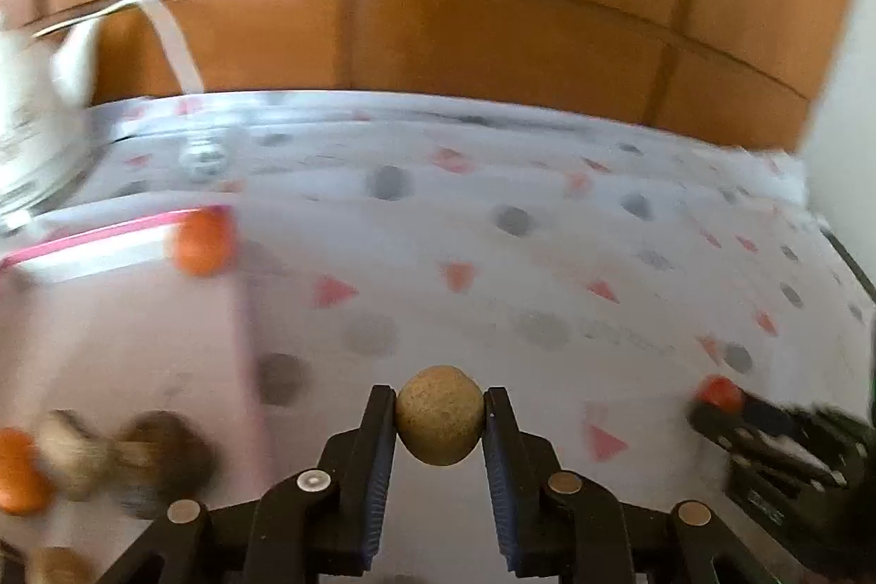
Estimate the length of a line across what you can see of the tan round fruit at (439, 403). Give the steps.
Real span ≈ 2.8 cm
Endpoints: (439, 365), (439, 466)
Apparent span = 466 − 365 = 101 px
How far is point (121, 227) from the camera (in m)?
0.219
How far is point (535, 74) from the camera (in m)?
0.440
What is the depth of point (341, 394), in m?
0.197
